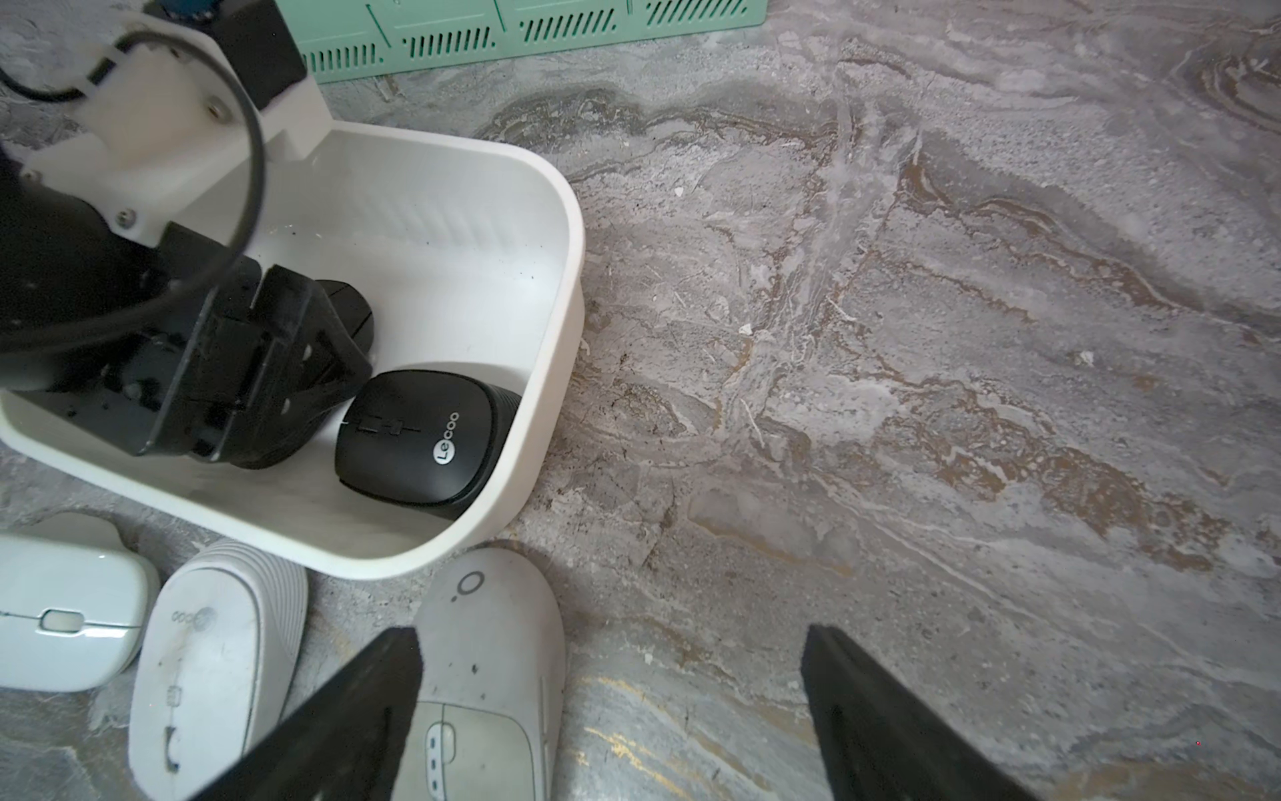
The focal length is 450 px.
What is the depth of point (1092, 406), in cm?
19.0
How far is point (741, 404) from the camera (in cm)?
21.0
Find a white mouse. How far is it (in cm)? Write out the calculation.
Pixel: (224, 629)
Edge pixels: (139, 657), (285, 693)
Apparent span = sqrt((285 - 139)^2 + (693 - 657)^2) = 150 px
True span ≈ 6.0 cm
Depth = focal length * true span / apparent span = 450 * 6.0 / 150 = 18.0 cm
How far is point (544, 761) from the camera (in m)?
0.150
